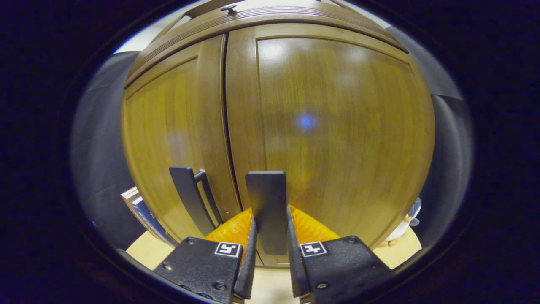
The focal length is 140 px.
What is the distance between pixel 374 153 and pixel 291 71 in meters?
0.125

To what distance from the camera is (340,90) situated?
9.9cm

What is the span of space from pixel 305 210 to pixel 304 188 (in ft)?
0.114

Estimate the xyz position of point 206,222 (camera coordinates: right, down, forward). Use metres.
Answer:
(-0.073, 0.085, 0.121)

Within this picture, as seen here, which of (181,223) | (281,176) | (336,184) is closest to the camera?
(281,176)

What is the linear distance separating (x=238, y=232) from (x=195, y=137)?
0.390 feet

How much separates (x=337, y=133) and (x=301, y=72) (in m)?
0.072

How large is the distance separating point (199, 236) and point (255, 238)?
223 mm

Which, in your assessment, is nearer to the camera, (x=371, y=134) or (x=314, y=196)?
(x=371, y=134)

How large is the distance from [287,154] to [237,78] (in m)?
0.098

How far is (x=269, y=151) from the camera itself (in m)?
0.127

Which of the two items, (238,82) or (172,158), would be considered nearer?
(238,82)

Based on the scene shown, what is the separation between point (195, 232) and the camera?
0.666ft

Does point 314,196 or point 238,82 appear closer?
point 238,82

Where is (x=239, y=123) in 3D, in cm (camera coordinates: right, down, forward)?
(-3.0, -3.5, 12.2)

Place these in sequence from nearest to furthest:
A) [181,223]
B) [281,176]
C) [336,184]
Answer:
[281,176]
[336,184]
[181,223]

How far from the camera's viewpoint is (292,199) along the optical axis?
0.462 feet

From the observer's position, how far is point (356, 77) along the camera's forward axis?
0.090 metres

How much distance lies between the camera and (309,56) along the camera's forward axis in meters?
0.091

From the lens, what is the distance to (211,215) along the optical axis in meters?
0.161

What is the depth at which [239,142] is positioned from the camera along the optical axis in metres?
0.128

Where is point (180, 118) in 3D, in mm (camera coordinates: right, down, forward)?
(-109, -50, 129)

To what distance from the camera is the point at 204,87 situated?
115 millimetres
